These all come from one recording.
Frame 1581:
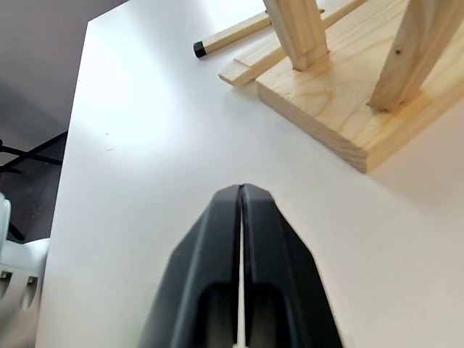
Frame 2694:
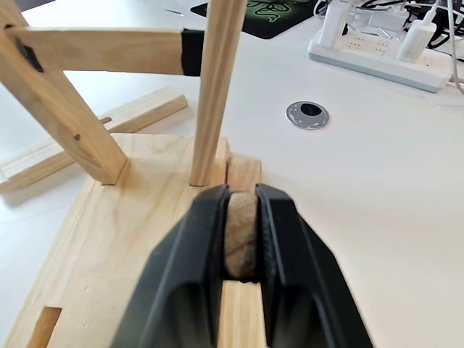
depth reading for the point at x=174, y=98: 29.6 cm
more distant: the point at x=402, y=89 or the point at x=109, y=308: The point at x=402, y=89
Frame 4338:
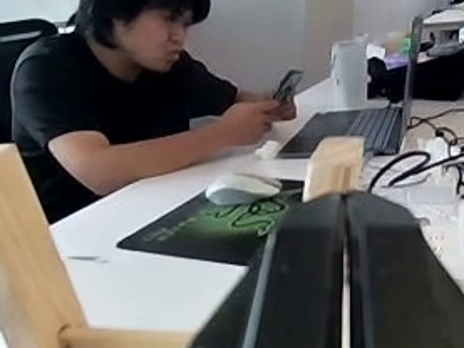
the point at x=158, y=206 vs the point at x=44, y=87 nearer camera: The point at x=158, y=206
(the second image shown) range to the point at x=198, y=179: 17.2 cm
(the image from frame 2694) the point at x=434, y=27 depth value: 30.2 cm
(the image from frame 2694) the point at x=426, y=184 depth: 23.5 cm
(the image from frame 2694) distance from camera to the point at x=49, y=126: 13.7 cm
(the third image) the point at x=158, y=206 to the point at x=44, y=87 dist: 41.6 cm
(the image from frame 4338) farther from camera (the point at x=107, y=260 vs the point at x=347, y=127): The point at x=347, y=127
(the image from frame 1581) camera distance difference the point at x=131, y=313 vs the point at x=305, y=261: 9.5 cm
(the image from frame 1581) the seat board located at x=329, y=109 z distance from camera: 16.9 cm
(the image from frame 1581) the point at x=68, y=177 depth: 26.1 cm
